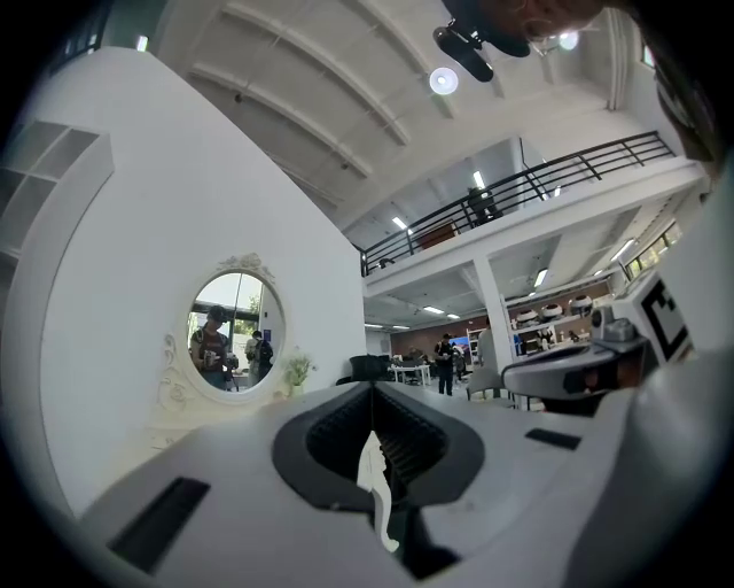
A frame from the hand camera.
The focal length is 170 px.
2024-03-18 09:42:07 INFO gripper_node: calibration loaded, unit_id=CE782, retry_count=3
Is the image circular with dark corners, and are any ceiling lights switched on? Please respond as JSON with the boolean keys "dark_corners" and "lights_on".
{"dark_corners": true, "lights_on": true}
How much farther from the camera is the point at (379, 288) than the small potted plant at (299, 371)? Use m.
about 3.21 m
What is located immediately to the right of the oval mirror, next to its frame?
A small plant with pale green foliage is next to the right side of the mirror frame.
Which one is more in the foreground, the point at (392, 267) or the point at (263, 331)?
the point at (263, 331)
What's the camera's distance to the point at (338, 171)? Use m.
about 4.63 m
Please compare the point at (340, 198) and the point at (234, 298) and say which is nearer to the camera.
the point at (234, 298)
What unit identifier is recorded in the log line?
CE782
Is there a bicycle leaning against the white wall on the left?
No, there is no bicycle leaning against that wall.
